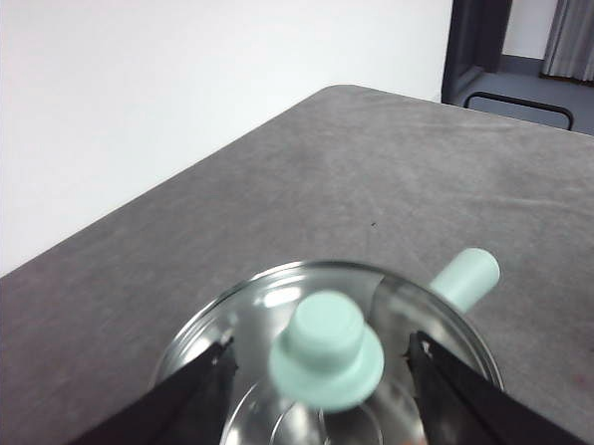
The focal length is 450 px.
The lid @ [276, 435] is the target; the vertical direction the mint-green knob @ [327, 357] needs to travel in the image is down.
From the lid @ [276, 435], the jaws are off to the right as seen in the photo.
